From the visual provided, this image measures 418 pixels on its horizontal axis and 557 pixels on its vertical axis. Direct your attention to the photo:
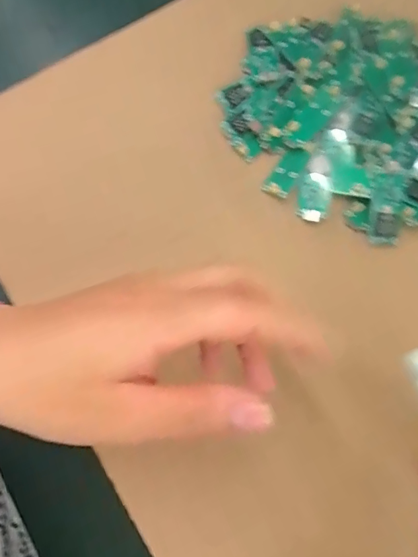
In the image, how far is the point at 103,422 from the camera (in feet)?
0.562

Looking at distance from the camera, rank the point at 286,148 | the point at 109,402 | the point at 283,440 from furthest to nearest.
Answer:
1. the point at 286,148
2. the point at 283,440
3. the point at 109,402

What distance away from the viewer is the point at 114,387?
16.8 cm

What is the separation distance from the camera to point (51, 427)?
0.577 ft

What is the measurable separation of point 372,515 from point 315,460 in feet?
0.118

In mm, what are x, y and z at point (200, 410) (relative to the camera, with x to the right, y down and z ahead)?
(-3, 47, 171)

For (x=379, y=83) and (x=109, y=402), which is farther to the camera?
(x=379, y=83)

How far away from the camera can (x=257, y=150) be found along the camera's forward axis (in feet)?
0.957

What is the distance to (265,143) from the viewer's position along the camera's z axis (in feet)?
0.946

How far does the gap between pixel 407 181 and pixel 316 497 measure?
19.1 centimetres

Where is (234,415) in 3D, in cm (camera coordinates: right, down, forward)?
(0.9, 4.8, 17.0)

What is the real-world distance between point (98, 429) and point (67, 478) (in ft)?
0.412

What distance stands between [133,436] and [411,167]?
22.7cm

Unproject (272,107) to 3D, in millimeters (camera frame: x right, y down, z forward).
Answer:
(42, -115, 286)

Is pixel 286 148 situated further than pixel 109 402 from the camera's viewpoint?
Yes

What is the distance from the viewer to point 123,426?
172mm

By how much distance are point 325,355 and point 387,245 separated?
3.16 inches

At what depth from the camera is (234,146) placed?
0.289 meters

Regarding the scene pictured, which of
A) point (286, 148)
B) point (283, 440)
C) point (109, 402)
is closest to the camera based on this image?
point (109, 402)

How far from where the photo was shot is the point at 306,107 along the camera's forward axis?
0.289 m

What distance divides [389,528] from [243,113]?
0.248 m

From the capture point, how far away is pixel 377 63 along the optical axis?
289 mm
